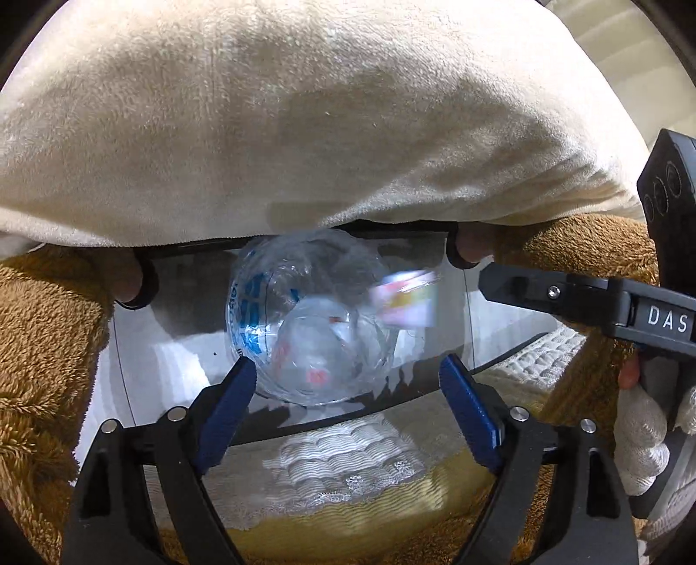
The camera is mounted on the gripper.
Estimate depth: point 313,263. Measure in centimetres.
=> 47.1 cm
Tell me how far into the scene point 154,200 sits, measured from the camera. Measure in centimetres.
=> 10.1 cm
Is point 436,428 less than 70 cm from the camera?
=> Yes
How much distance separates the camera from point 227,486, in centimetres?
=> 22.4 cm
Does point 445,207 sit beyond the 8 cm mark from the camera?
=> Yes
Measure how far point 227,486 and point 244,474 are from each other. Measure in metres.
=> 0.030 m
